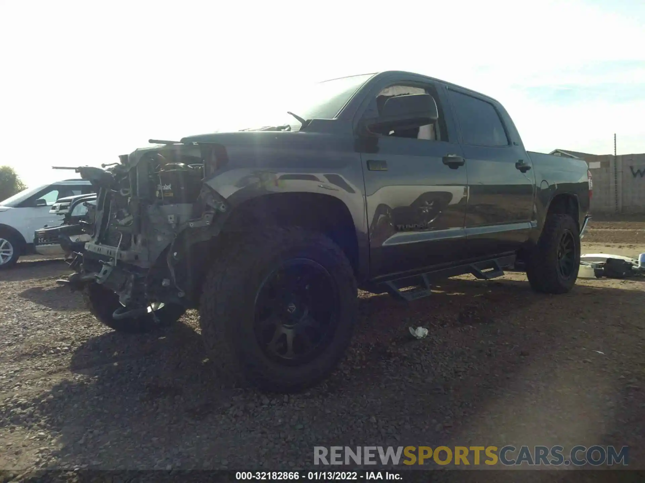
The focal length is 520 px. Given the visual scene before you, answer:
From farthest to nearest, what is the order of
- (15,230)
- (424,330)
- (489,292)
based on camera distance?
(15,230)
(489,292)
(424,330)

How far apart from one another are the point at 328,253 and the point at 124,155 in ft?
4.82

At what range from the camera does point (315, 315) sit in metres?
3.02

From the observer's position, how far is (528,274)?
17.9 ft

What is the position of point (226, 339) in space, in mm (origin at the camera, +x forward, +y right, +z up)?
(2631, -489, -501)

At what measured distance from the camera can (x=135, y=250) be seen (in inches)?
118

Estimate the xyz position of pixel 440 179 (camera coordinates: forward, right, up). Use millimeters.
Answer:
(3785, 861, 453)

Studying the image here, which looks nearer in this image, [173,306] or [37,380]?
[37,380]

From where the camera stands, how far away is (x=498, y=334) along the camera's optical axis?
4035mm

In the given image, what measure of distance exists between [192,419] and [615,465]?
1983 mm

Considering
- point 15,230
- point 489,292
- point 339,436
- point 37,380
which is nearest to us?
point 339,436

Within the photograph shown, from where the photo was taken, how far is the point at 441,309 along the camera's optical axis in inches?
190

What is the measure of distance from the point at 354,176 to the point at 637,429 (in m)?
1.99

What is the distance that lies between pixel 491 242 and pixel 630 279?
3035 mm

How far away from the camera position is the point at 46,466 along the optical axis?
7.38 feet

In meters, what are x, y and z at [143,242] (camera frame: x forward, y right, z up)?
(2.95, -1.02, 0.00)

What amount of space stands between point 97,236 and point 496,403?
9.04 feet

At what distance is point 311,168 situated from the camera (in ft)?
9.87

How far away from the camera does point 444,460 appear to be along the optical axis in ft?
7.54

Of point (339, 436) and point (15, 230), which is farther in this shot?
point (15, 230)

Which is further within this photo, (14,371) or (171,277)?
(14,371)

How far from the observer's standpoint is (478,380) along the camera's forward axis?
10.3 feet

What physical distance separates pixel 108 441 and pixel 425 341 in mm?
2266
